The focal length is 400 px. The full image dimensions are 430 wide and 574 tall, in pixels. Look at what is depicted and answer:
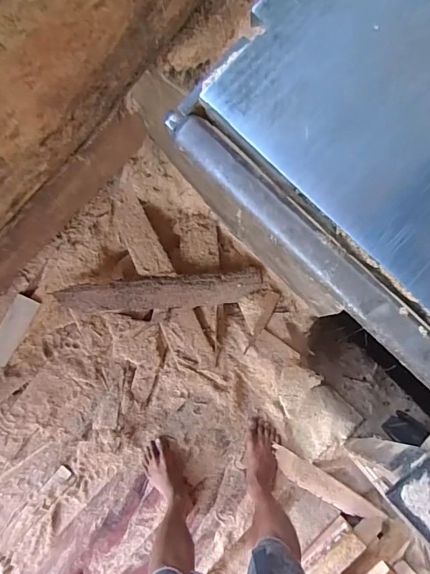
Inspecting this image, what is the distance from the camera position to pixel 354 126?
49.4 centimetres

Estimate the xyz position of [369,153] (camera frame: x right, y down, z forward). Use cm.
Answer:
(18.4, -15.7, 48.8)

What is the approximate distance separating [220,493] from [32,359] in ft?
2.386

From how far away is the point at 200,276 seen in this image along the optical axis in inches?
47.05

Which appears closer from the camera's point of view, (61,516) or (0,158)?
(0,158)

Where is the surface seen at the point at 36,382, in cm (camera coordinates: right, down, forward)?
(-56.4, 30.3, 123.2)

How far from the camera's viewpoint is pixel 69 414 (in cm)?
125.6

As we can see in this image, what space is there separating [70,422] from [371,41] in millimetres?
1239

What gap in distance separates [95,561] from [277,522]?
67.4 cm

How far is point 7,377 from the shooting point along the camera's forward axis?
124.6cm

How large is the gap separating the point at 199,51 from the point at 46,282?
2.751 ft

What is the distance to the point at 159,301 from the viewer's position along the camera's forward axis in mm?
1202

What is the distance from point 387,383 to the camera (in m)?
1.302

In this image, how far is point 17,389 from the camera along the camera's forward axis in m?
1.246

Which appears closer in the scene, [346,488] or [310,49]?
[310,49]

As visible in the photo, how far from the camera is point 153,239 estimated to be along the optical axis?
1.188 m

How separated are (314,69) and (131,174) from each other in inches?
29.41

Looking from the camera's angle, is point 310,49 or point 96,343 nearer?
point 310,49

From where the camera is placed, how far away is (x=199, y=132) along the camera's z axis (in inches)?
20.29

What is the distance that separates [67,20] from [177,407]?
1.008m

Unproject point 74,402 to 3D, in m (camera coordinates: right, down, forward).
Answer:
(-0.454, 0.375, 1.254)
